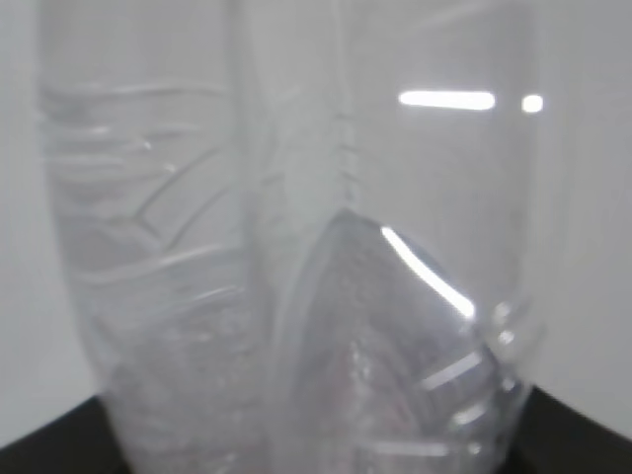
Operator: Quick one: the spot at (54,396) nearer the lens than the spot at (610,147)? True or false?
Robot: False.
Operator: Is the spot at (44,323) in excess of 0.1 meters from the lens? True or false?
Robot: True.
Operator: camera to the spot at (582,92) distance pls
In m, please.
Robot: Seen from the camera, the spot at (582,92) lies at a depth of 0.308 meters.
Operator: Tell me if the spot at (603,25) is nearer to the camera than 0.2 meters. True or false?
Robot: False.
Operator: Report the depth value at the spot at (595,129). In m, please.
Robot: Measured from the camera, the spot at (595,129) is 0.301 meters away.
